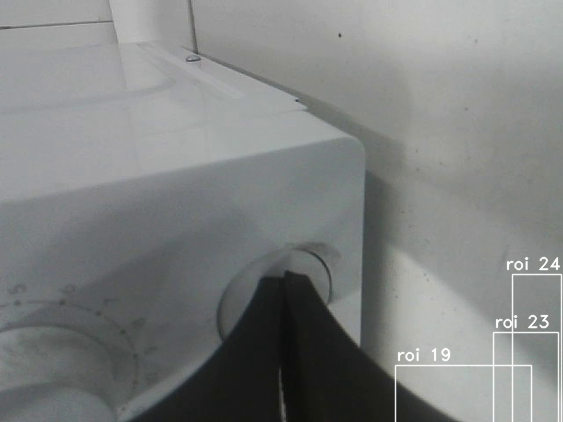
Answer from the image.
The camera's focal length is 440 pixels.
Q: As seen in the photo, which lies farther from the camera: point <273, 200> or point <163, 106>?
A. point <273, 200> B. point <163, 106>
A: B
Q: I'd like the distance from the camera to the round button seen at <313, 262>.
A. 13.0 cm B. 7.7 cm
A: A
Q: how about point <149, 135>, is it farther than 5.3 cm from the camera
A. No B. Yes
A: B
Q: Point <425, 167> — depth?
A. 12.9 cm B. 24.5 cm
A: A
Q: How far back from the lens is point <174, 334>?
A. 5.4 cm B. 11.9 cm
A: B
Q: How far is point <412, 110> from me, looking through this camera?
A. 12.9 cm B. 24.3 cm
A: A
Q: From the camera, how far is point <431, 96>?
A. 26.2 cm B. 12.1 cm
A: B
